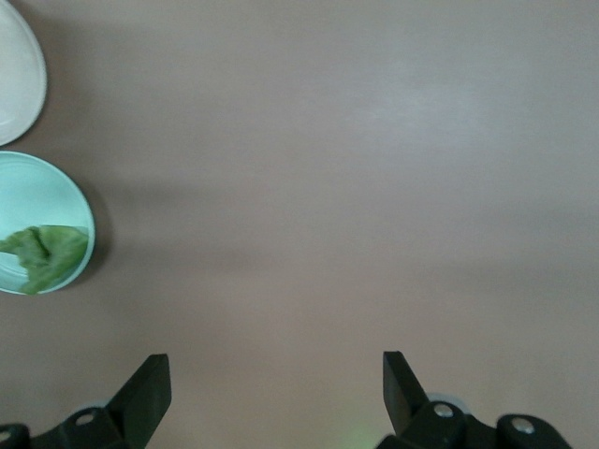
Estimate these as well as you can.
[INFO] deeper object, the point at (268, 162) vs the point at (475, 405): the point at (475, 405)
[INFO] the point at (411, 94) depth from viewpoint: 488mm
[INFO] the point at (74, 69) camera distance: 463mm
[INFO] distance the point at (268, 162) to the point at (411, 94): 215mm
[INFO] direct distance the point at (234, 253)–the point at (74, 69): 318mm
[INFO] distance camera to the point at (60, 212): 497mm
